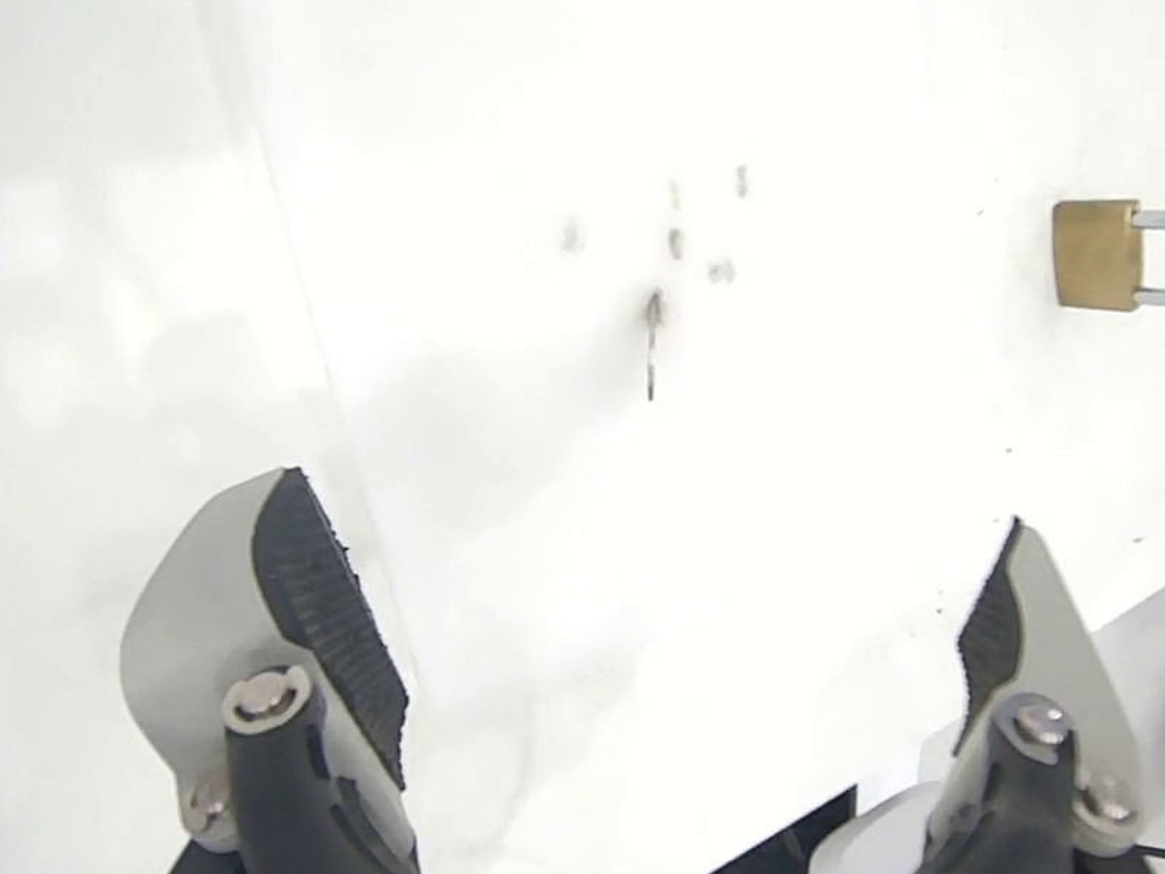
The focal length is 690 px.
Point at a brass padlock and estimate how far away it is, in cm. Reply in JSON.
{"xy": [1093, 234], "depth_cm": 27.0}
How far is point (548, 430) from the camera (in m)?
0.200
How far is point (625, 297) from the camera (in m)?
0.199
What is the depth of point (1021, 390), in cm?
30.8
